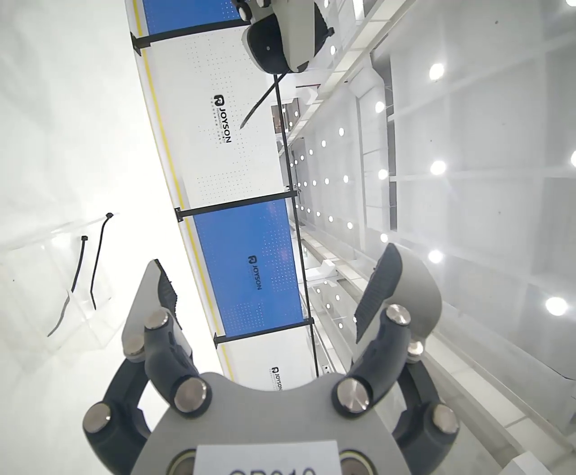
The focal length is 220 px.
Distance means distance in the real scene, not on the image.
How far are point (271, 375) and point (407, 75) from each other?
5.75 m

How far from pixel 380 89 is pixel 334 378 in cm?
616.1

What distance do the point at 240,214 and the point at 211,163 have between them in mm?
677

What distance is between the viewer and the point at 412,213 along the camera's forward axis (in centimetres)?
470.8

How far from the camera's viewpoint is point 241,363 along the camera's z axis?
2.47 metres

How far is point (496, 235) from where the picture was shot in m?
3.22

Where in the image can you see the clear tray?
(41, 269)

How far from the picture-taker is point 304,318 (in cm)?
241.2

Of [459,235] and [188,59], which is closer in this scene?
[188,59]

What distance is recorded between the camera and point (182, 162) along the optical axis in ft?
4.92

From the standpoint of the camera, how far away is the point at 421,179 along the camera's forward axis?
14.242 feet

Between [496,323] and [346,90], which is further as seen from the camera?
[346,90]

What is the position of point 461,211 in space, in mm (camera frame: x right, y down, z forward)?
(3294, -507, 3710)

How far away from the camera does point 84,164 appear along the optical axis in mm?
237

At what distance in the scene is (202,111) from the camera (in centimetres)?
140.6

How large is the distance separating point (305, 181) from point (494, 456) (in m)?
7.50

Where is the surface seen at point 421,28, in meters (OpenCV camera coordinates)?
(2.625, -3.829, 3.495)

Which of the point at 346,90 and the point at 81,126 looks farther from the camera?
the point at 346,90
